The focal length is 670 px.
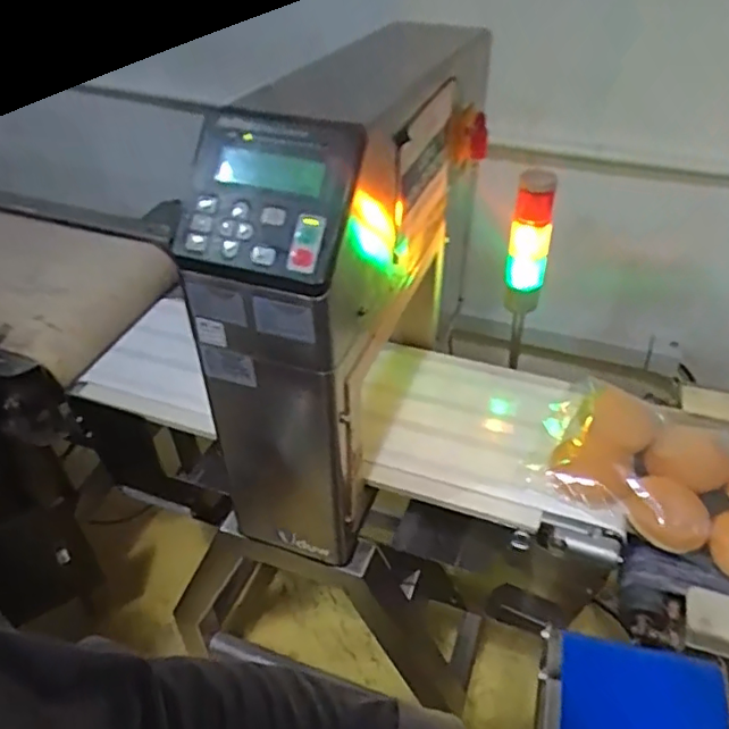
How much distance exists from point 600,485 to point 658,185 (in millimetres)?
1030

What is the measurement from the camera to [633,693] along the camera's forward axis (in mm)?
604

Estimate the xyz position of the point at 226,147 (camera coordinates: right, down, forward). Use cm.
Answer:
(-12.8, -20.1, 61.7)

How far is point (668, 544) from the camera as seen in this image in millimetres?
773

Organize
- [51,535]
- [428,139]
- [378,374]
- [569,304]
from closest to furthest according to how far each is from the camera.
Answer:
[428,139] → [378,374] → [51,535] → [569,304]

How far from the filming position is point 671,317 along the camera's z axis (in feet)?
5.562

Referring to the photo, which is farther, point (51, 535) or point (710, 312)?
point (710, 312)

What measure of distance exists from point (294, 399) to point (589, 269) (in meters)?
1.165

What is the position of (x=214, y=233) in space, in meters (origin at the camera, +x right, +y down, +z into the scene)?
(-0.139, -0.121, 0.613)

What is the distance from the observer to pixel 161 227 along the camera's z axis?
1141mm

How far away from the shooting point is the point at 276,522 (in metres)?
0.859

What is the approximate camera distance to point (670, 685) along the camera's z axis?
0.598m

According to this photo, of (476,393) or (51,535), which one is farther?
(51,535)

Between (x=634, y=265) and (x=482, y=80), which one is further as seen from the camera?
(x=634, y=265)

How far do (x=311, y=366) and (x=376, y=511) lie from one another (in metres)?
0.695

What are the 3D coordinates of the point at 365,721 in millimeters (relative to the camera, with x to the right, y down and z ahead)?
(0, 228, 425)

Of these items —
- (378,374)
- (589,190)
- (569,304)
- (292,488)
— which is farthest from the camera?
(569,304)

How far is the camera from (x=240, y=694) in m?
0.392

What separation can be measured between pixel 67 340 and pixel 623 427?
2.748 ft

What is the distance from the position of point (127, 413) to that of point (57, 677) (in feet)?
2.252

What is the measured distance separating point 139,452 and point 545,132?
984 millimetres

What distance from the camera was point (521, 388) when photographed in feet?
3.478

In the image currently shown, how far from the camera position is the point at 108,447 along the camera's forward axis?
1.052 metres
